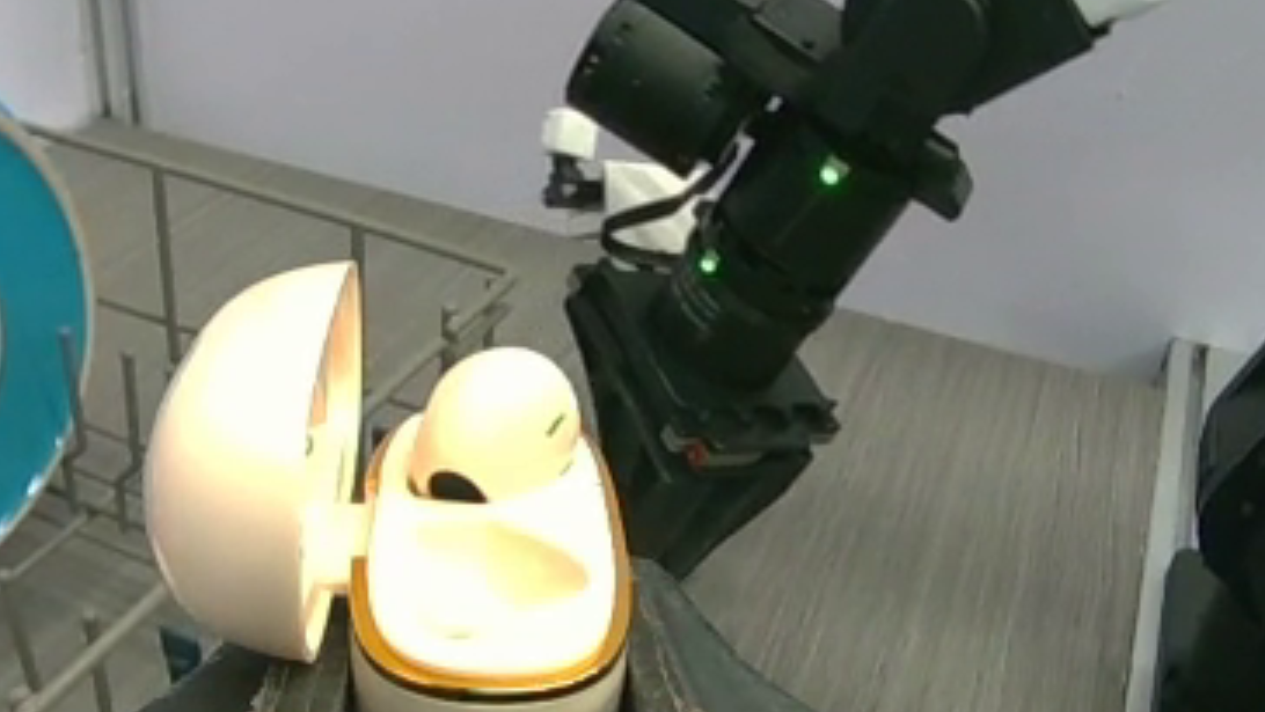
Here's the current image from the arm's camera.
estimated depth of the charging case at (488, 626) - 105 millimetres
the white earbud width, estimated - 15 millimetres
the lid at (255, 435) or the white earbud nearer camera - The lid
